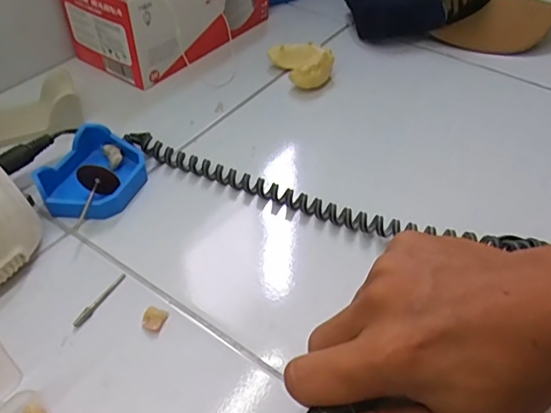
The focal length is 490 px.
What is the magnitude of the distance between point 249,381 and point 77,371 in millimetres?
96

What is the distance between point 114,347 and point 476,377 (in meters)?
0.20

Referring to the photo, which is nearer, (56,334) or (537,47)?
(56,334)

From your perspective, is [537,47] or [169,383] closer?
[169,383]

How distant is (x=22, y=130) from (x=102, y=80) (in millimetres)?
108

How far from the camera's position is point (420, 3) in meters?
0.53

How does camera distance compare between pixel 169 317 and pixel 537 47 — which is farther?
pixel 537 47

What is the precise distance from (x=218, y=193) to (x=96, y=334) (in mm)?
139

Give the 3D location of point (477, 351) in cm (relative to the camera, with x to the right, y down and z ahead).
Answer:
(8.5, 6.1, 20.5)

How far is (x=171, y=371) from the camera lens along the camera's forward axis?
0.900 ft

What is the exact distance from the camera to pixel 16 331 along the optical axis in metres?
0.29

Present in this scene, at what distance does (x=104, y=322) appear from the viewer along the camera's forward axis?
29.5 cm

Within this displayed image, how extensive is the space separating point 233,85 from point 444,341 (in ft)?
1.14

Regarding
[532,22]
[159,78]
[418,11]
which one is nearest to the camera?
[159,78]

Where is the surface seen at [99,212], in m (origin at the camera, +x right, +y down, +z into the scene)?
(-0.125, 0.004, 0.345)

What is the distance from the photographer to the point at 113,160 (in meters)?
0.38

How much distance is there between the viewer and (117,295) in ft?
1.01

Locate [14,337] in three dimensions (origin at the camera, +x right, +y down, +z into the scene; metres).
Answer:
(-0.152, 0.076, 0.284)

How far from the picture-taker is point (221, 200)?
14.88 inches

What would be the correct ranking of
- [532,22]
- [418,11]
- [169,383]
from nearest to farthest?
[169,383] → [418,11] → [532,22]

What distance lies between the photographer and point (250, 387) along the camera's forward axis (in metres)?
0.27

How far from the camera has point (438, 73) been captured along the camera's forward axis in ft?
1.75
